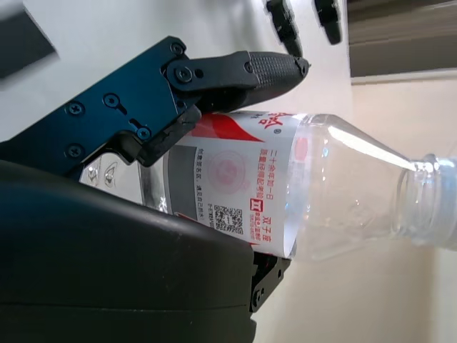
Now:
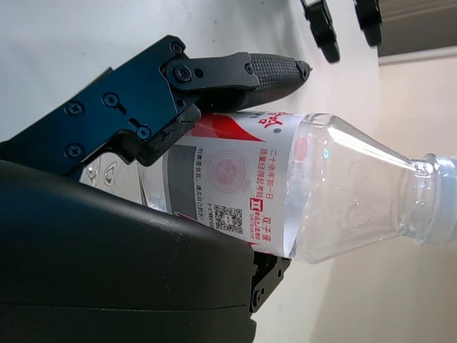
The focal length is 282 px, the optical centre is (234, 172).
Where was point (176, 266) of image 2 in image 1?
on the gripper
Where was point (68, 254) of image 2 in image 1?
on the gripper
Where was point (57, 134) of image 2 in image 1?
on the gripper
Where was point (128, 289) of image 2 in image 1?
on the gripper
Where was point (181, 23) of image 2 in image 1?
out of view
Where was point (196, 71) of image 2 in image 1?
on the gripper
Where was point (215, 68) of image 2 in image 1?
on the gripper
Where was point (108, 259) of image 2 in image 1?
on the gripper
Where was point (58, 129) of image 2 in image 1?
on the gripper
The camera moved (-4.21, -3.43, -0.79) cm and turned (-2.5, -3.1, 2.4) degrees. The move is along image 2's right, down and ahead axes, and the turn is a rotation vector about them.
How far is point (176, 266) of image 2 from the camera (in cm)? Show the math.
Match in image 1: it moves with the camera, so can't triangulate
Estimated depth ≈ 6.5 cm
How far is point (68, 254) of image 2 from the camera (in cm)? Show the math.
Match in image 1: it moves with the camera, so can't triangulate
Estimated depth ≈ 5.1 cm
